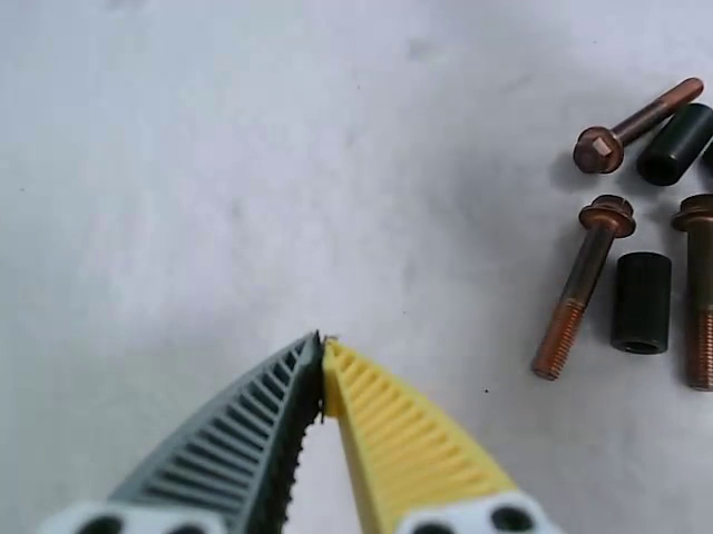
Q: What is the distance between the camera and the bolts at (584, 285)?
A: 185 mm.
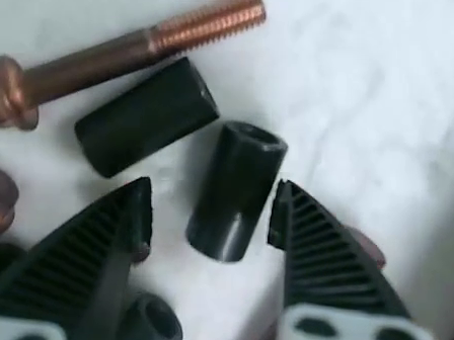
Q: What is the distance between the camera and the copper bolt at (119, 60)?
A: 114 mm.
